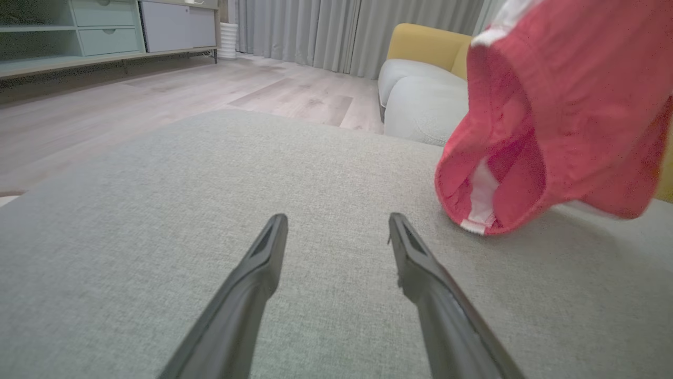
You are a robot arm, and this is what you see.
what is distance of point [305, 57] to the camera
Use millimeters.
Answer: about 3455 millimeters
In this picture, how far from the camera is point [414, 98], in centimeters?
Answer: about 95.5 centimeters
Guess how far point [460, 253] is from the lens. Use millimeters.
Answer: about 212 millimeters
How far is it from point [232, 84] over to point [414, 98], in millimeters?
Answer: about 1629 millimeters
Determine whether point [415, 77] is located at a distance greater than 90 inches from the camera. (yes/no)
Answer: no
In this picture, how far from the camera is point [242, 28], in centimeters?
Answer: about 336.9 centimeters
